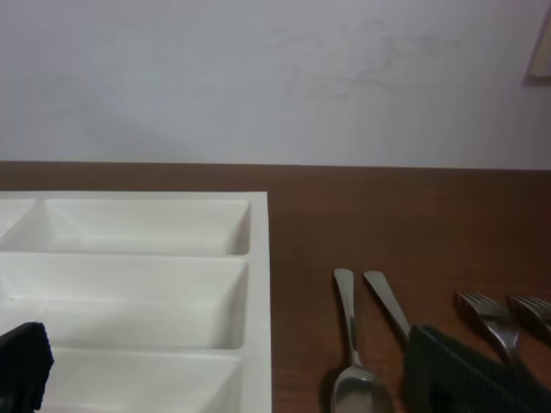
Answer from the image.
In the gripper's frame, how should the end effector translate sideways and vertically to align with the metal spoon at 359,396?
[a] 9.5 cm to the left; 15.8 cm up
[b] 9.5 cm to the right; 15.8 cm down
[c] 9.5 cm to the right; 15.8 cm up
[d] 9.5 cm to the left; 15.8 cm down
b
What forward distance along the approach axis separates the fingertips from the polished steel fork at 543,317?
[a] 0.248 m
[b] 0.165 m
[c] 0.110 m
b
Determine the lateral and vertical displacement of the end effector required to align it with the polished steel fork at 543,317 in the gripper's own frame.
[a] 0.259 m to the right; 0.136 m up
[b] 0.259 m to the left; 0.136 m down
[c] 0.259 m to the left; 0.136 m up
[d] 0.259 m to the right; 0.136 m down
d
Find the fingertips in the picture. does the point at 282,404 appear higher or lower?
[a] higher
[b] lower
b
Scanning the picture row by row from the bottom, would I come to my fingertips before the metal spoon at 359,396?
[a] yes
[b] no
b
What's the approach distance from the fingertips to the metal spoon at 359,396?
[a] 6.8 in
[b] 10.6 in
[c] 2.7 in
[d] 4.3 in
d
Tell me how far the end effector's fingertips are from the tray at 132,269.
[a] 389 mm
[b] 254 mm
b
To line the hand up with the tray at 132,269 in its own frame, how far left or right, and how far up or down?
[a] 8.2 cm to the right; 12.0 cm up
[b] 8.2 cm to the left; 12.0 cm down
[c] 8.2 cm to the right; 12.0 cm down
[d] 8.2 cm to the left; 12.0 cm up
b
